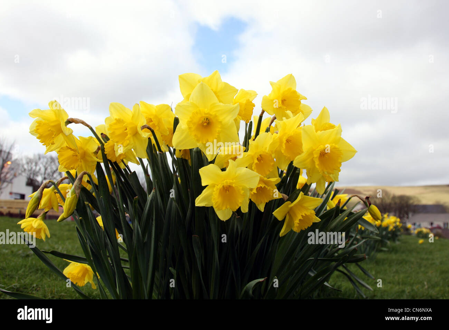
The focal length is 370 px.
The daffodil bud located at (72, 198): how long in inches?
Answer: 3 inches
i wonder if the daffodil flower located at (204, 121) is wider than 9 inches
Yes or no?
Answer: no
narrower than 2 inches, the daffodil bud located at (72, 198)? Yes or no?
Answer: yes
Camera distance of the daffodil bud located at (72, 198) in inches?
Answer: 20 inches
